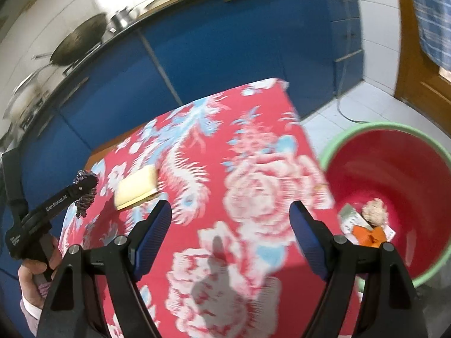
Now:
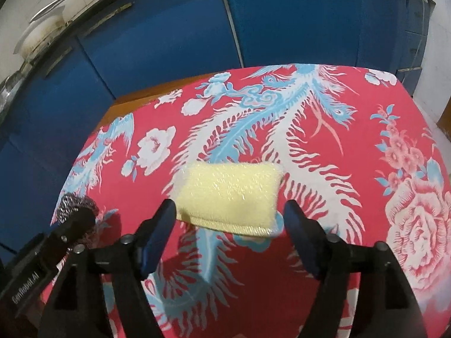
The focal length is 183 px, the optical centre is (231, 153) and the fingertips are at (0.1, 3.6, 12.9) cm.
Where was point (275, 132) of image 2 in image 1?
[170, 152]
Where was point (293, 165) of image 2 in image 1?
[175, 168]
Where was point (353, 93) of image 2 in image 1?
[227, 109]
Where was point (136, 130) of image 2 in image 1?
[106, 169]
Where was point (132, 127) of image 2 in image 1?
[104, 167]
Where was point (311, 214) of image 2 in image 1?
[180, 190]
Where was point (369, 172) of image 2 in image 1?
[219, 160]
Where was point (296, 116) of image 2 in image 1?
[183, 139]
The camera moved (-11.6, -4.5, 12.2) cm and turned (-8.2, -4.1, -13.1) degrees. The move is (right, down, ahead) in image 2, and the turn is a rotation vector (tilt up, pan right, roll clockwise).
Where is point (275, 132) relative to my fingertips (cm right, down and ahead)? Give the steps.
Same point in image 1: (170, 152)
Lens distortion: small
Without the rotation = (170, 152) rotated by (8.2, 4.1, 13.1) degrees = (188, 114)
Disparity in x = 188 - 275 = -87 px
Pixels from centre = 188 - 231 = -43 px
Depth = (focal length * move right - pixels from centre * move ahead) / disparity = (183 * (-11.6) - (-43) * 12.2) / (-87) = (-2122.8 - (-524.6)) / (-87) = -1598.2 / (-87) = 18.4 cm
Right of the camera = (x - centre x) * depth / focal length = (275 - 231) * 18.4 / 183 = 4.4 cm
Down from the camera = (y - centre y) * depth / focal length = (132 - 153) * 18.4 / 183 = -2.1 cm
Offset = (right, down, depth) - fingertips = (4.4, -2.1, 18.4) - (0.1, 3.6, 12.9) = (4.3, -5.7, 5.5) cm
Would closing now pinch that exact spot? no
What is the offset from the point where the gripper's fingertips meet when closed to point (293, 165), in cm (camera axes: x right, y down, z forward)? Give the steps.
Same point in image 1: (175, 168)
Lens distortion: small
Without the rotation = (175, 168) rotated by (8.2, 4.1, 13.1) degrees = (190, 131)
Disparity in x = 190 - 293 = -103 px
Pixels from centre = 190 - 231 = -41 px
Depth = (focal length * move right - pixels from centre * move ahead) / disparity = (183 * (-11.6) - (-41) * 12.2) / (-103) = (-2122.8 - (-500.2)) / (-103) = -1622.6 / (-103) = 15.8 cm
Right of the camera ≈ 5.6 cm
Down from the camera ≈ 1.0 cm
Offset = (right, down, depth) - fingertips = (5.6, 1.0, 15.8) - (0.1, 3.6, 12.9) = (5.5, -2.6, 2.9) cm
Would closing now pinch that exact spot? no
